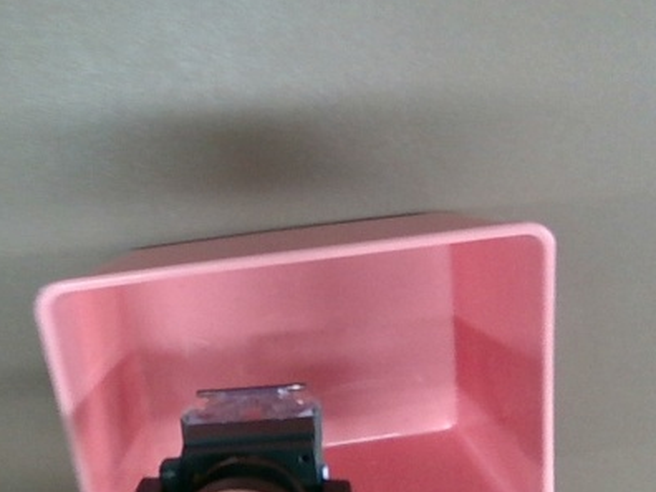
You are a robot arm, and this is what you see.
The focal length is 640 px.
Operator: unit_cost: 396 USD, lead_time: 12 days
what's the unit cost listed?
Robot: 396 USD
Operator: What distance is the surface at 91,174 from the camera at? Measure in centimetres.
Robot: 23.2 cm
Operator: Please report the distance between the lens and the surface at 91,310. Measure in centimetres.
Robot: 20.2 cm
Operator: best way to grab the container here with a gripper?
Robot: Pinch one wall at the rim
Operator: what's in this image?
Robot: A wrist-camera view of a pink, rounded-corner rectangular container on a plain grayish surface, with a dark gripper with a clear tip reaching in from the bottom edge.
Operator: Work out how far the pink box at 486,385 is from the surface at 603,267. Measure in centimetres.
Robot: 7.2 cm
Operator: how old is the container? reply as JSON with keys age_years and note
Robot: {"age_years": null, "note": "can't tell age from a photo"}
